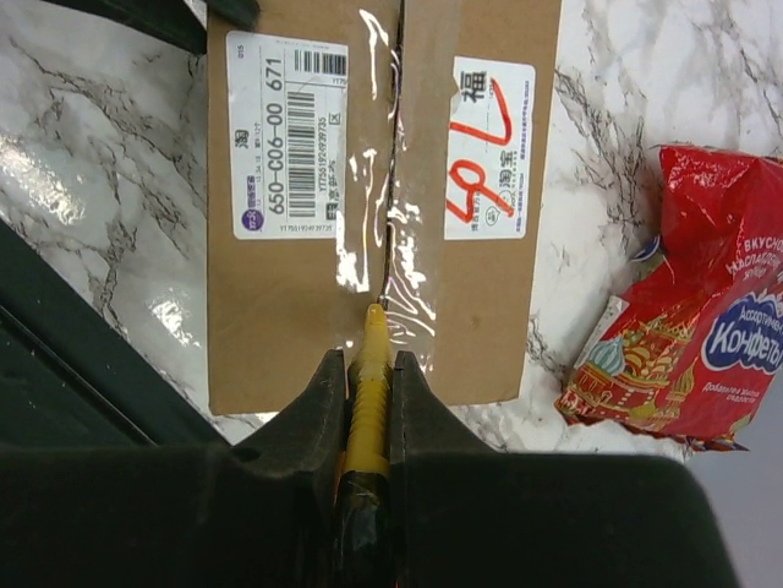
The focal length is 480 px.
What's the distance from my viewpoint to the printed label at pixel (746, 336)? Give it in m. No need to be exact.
0.35
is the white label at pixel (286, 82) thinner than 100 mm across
yes
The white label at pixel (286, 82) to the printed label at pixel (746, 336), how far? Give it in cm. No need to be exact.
36
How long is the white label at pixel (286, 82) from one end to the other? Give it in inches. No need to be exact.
3
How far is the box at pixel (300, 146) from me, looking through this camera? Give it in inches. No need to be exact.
7
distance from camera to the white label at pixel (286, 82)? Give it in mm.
179
